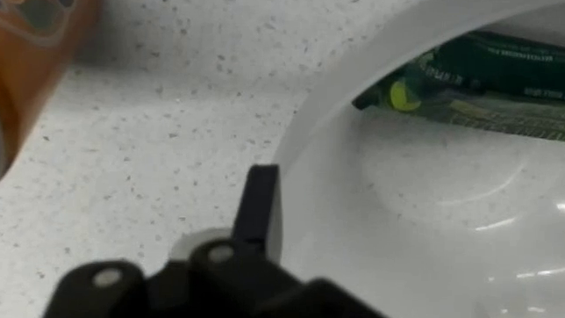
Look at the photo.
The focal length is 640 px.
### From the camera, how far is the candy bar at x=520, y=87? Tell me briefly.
Relative to the camera, the candy bar at x=520, y=87 sits at a depth of 22.3 cm.

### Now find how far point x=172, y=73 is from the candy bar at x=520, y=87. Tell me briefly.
The estimated distance from point x=172, y=73 to the candy bar at x=520, y=87 is 13.6 cm.

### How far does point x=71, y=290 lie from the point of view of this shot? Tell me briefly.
The estimated depth of point x=71, y=290 from the camera is 10.8 cm.

